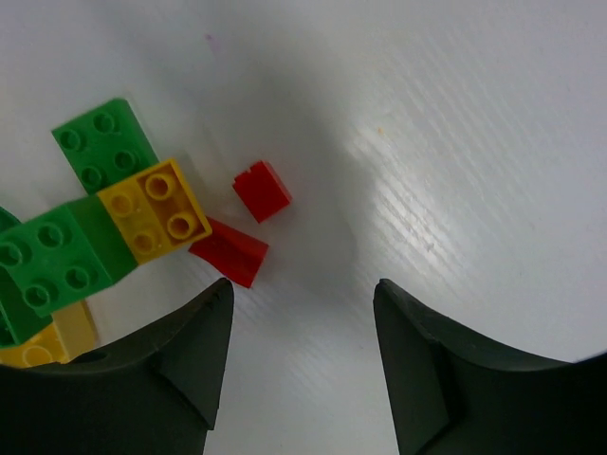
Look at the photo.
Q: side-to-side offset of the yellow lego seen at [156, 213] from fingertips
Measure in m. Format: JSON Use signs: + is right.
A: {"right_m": -0.054}
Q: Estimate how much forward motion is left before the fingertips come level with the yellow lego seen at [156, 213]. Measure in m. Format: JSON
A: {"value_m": 0.015}
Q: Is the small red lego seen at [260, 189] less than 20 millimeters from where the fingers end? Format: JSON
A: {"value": false}
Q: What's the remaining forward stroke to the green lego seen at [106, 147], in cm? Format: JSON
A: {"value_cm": 4.4}
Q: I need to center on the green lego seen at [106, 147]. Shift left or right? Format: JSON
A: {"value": "left"}
